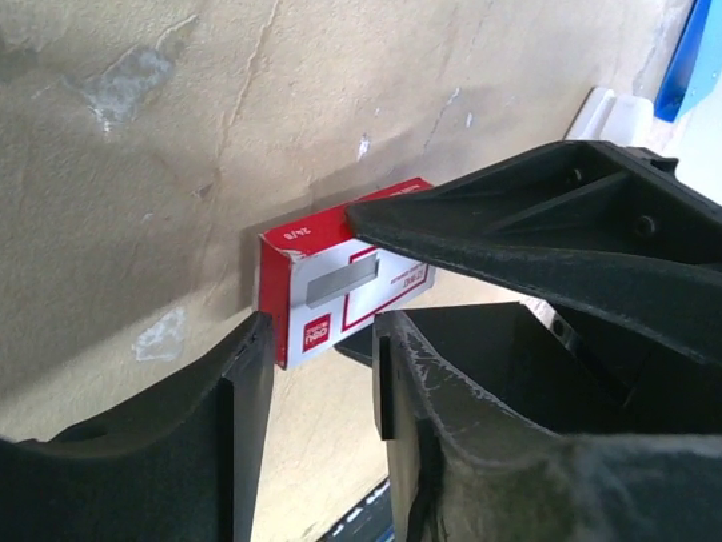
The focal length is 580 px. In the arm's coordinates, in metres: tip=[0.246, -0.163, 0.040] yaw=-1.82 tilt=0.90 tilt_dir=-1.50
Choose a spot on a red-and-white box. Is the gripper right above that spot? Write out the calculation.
Red-and-white box: at (334, 281)
Spot straight below the gripper: (243, 271)
Gap right in the picture ≈ 0.010 m
Gap up in the picture ≈ 0.004 m
Picture right, in the arm's axes = (cos(yaw), sin(yaw)) = (cos(-1.82), sin(-1.82)) = (-0.247, -0.969)
Picture up, in the arm's axes = (-sin(yaw), cos(yaw)) = (0.969, -0.247)
Move = gap right · picture right + gap up · picture up = 0.010 · (-0.247, -0.969) + 0.004 · (0.969, -0.247) = (0.001, -0.011) m
New position = tip + move = (0.246, -0.163) + (0.001, -0.011) = (0.247, -0.174) m
Distance to move = √(0.001² + (-0.011)²) = 0.011 m
Lined up (within 0.02 m)? 0.011 < 0.02, so yes
